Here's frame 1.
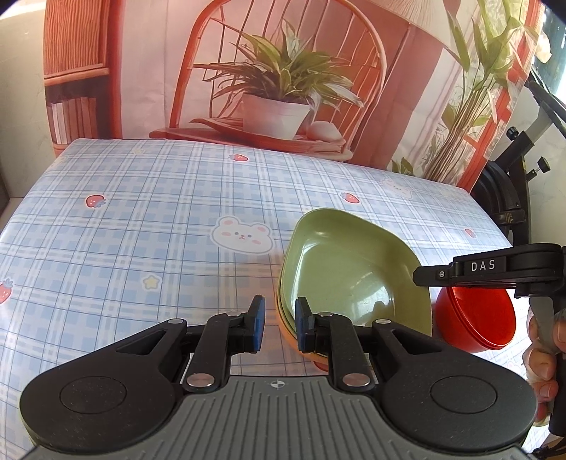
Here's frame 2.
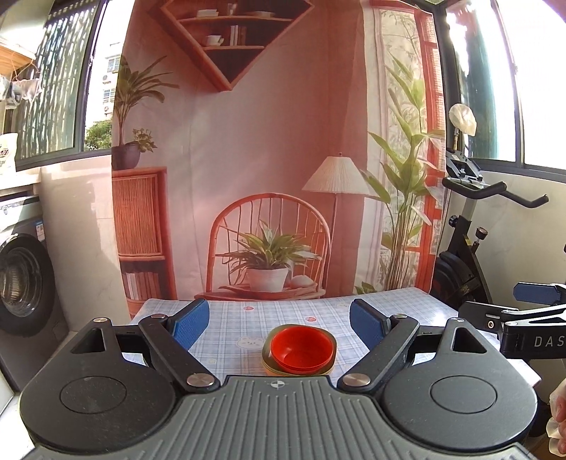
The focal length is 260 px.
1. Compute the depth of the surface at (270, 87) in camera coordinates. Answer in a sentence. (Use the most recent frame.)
The surface at (270, 87) lies at roughly 73.5 centimeters from the camera.
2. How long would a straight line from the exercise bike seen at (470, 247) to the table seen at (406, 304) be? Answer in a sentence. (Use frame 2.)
Measured point to point, the exercise bike seen at (470, 247) and the table seen at (406, 304) are 45.9 centimeters apart.
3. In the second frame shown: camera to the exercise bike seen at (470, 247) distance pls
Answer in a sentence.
The distance from the camera to the exercise bike seen at (470, 247) comes out to 89.9 centimeters.
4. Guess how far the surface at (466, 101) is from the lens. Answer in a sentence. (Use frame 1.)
The camera is separated from the surface at (466, 101) by 49.4 centimeters.
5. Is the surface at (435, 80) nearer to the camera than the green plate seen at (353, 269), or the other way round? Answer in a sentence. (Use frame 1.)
Weighing the green plate seen at (353, 269) against the surface at (435, 80) for camera distance, the nearer is the green plate seen at (353, 269).
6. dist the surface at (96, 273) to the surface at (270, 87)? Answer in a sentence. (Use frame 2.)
The real-world distance between the surface at (96, 273) and the surface at (270, 87) is approximately 122.5 centimeters.
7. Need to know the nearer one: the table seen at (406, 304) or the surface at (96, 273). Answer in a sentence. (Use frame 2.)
Measured from the camera, the closer of the table seen at (406, 304) and the surface at (96, 273) is the table seen at (406, 304).
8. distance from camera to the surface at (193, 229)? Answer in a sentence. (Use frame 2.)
As far as I can tell, the surface at (193, 229) is 81.7 centimeters from the camera.
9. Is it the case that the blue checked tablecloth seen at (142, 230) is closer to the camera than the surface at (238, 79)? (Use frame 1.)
yes
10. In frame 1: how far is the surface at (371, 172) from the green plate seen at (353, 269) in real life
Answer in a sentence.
In the real scene, the green plate seen at (353, 269) and the surface at (371, 172) are separated by 32.2 centimeters, point to point.
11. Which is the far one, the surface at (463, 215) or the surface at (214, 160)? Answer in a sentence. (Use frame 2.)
Between the surface at (214, 160) and the surface at (463, 215), the one that lies farther from the camera is the surface at (463, 215).
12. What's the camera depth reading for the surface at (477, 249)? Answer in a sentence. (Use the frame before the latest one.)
The camera depth at the surface at (477, 249) is 38.6 centimeters.
